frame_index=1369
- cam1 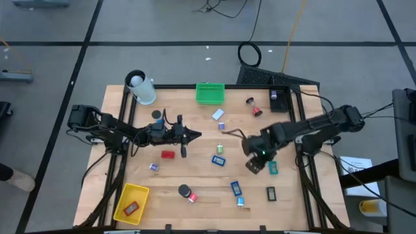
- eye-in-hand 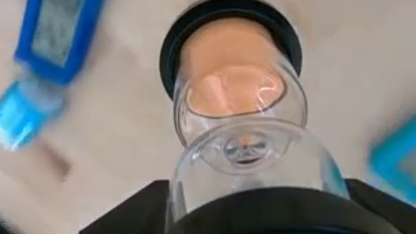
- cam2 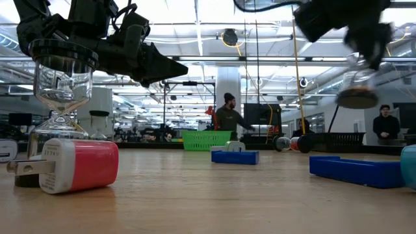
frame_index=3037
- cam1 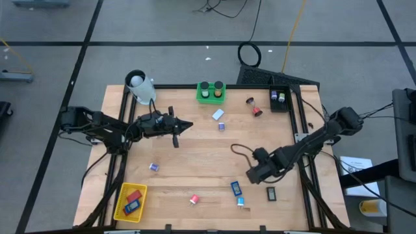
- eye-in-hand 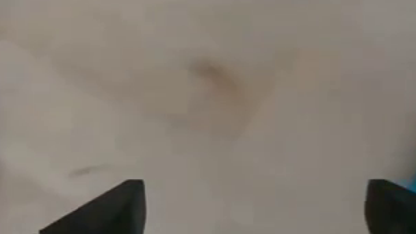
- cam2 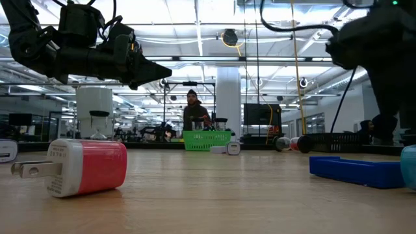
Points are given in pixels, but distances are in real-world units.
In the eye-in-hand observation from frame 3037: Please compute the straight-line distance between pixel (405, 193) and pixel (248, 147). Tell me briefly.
Looks like 7.8 centimeters.
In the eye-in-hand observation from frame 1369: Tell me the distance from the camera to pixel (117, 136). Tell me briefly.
Depth: 28.0 centimeters.
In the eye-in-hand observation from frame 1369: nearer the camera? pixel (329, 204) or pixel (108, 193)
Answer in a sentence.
Pixel (329, 204) is nearer.
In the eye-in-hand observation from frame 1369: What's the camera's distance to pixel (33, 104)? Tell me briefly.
Roughly 25.7 centimeters from the viewpoint.
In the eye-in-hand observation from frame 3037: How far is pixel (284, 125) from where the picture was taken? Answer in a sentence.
I'd say 16.2 centimeters.
